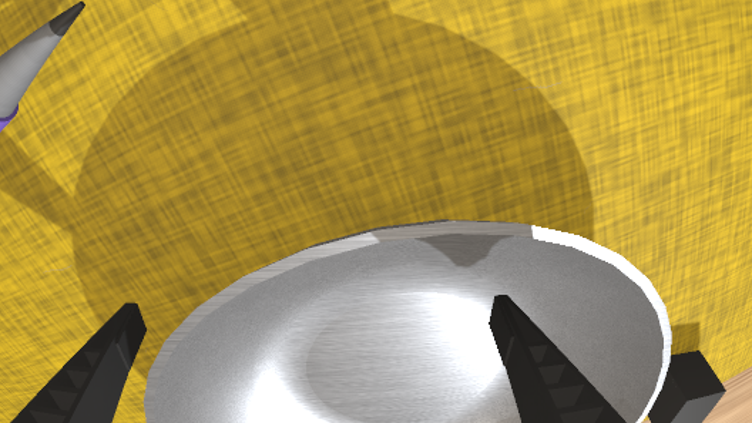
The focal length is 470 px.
In the tool frame, the bowl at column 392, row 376 is offset from the fingertips by 3 centimetres to the right, 5 centimetres down and 2 centimetres forward.
Relative to the end effector, the block falls on the right.
Relative to the jaws, the side-to-side position of the spot at column 700, row 308 is 17 centimetres to the right.
Aligning the fingers with the block, as seen in the wrist camera, takes a vertical move of 6 centimetres down.
